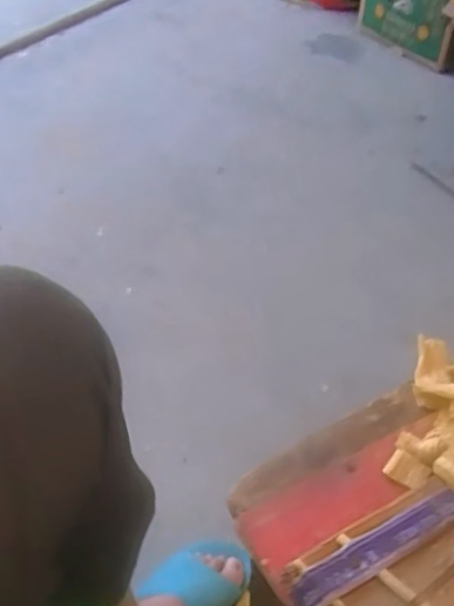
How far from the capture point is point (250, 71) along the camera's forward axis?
159.6 centimetres

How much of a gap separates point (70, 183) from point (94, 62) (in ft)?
1.513

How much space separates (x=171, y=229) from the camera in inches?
48.73

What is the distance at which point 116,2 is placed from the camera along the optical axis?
1867 millimetres

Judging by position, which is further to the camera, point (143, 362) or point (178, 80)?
point (178, 80)

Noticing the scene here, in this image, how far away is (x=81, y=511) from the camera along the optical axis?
0.433 m

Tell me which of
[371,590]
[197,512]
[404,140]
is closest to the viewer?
[371,590]

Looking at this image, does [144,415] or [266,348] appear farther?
[266,348]

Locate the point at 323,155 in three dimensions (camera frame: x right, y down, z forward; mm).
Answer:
(190, -286, 1410)

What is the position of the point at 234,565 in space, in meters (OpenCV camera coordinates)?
(0.008, 0.292, 0.727)

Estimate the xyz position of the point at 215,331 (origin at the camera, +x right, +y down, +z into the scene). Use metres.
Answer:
(-0.019, 0.047, 1.075)

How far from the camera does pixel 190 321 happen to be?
1.089 meters

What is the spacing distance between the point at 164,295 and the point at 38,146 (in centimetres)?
44.3

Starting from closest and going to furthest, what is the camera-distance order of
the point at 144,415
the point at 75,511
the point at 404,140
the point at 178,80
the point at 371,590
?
1. the point at 371,590
2. the point at 75,511
3. the point at 144,415
4. the point at 404,140
5. the point at 178,80

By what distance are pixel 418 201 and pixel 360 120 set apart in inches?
9.76

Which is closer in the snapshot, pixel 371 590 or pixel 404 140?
pixel 371 590

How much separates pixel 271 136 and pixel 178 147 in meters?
0.192

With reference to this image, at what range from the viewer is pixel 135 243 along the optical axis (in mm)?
1193

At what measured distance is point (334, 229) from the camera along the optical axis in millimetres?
1272

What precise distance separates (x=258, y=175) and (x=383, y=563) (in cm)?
115.6

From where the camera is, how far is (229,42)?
5.632ft

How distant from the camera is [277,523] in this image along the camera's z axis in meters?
0.334

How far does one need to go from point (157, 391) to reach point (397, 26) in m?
1.132
